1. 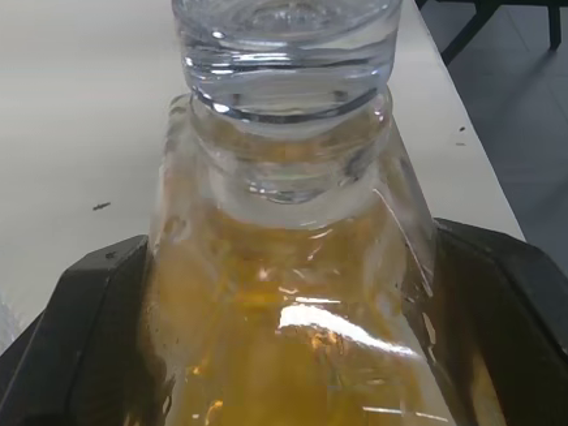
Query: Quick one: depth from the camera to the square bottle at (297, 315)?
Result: 7.6cm.
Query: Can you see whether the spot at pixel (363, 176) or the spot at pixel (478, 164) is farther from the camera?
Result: The spot at pixel (478, 164).
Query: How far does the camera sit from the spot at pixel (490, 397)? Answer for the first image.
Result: 7.6cm.
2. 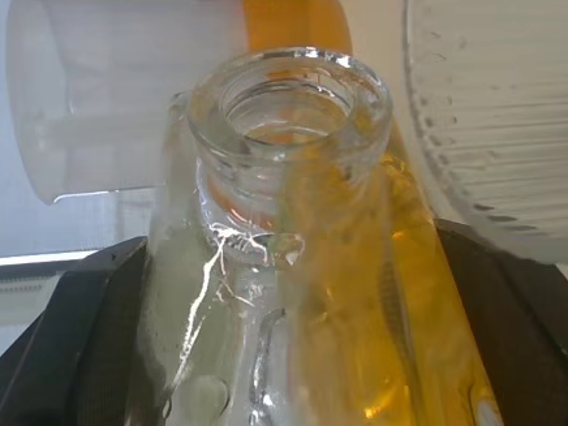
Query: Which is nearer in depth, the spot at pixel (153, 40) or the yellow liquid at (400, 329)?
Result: The yellow liquid at (400, 329).
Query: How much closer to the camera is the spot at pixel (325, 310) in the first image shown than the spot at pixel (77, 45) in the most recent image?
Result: 30.0cm.
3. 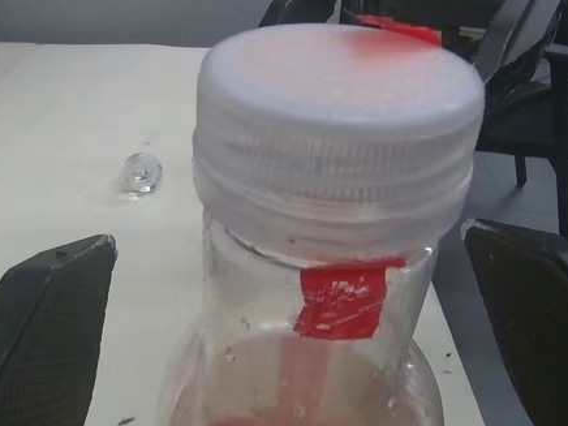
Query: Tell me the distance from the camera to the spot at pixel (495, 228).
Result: 9.1cm.
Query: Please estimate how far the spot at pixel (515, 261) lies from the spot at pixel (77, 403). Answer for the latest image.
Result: 7.3cm.
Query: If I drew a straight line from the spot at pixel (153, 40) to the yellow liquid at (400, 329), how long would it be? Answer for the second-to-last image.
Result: 36.4cm.
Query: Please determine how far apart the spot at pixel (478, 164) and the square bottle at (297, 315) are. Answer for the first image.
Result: 17.7cm.
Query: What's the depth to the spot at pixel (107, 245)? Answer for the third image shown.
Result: 9.1cm.
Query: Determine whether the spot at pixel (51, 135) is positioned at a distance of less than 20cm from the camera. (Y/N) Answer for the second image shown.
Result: N.
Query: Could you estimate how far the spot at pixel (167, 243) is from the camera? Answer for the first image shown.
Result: 8.6cm.
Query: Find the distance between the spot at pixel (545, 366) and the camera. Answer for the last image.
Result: 7.6cm.
